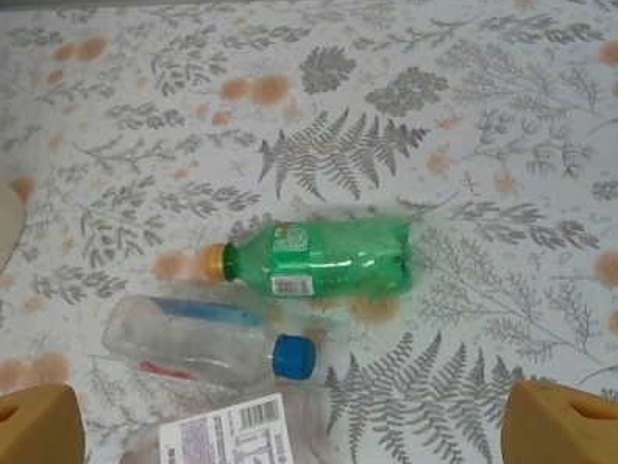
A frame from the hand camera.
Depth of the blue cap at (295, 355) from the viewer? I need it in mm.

About 428 millimetres.

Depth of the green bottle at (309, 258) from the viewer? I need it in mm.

About 444 millimetres.

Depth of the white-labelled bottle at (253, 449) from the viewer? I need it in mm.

About 405 millimetres.

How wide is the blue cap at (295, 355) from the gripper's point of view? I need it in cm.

About 3.0 centimetres.

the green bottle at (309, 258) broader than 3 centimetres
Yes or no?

Yes.

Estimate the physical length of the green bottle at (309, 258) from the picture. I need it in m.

About 0.159 metres.

